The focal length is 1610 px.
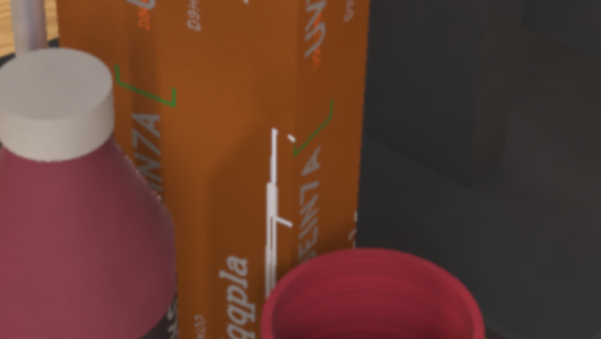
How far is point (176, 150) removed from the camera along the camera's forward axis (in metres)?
0.503

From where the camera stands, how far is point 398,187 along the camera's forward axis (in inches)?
24.74

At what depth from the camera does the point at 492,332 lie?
1.884 ft

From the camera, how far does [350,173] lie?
0.520 metres

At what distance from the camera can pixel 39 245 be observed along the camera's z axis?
414 mm

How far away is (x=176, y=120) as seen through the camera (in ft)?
1.626
